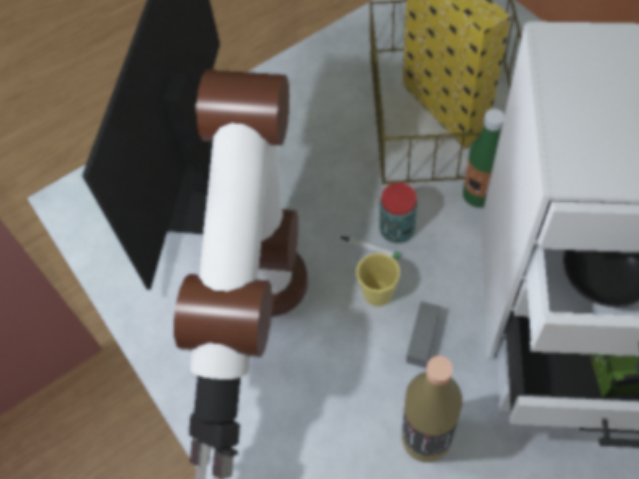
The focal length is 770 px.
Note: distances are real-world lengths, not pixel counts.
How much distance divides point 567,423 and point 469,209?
0.442m

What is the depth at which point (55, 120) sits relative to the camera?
2508 mm

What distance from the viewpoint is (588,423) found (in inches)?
42.00

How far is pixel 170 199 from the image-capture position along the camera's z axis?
128.9 centimetres

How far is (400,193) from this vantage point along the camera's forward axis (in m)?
1.282

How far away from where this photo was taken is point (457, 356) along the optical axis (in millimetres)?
1258

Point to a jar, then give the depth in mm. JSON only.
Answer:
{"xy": [398, 212], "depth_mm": 1269}

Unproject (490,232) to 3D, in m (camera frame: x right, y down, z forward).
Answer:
(0.277, -0.013, 1.238)

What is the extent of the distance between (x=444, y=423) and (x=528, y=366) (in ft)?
0.622

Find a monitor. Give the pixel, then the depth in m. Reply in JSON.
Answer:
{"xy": [159, 114], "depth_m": 1.188}

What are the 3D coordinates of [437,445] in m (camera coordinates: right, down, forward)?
(0.165, 0.284, 1.100)

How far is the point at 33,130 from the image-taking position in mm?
2494

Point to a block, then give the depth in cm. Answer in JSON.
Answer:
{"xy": [423, 334], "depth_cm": 124.2}

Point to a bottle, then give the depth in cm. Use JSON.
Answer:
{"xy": [431, 411], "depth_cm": 100.3}

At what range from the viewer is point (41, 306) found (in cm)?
180.6

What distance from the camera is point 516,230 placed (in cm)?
98.6

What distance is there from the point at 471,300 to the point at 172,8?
0.682m
